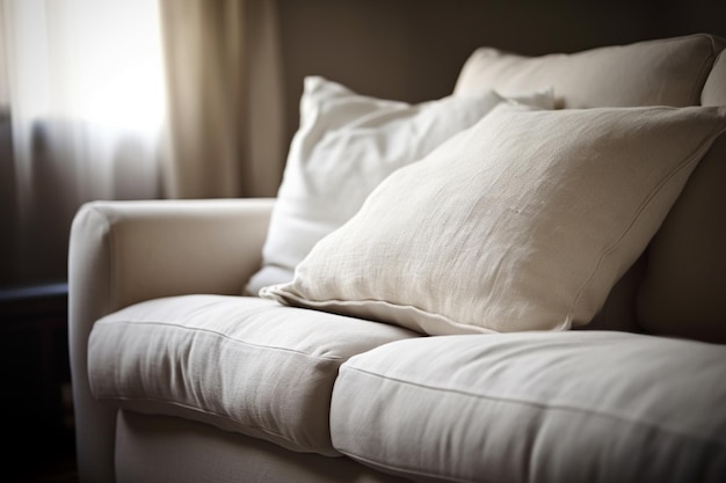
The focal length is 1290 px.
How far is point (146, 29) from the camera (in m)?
3.518
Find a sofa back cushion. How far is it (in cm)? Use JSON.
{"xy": [601, 72], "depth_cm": 252.7}
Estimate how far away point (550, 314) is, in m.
2.006
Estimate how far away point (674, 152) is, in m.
2.086
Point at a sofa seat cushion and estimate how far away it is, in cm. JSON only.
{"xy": [230, 363], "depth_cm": 220.1}
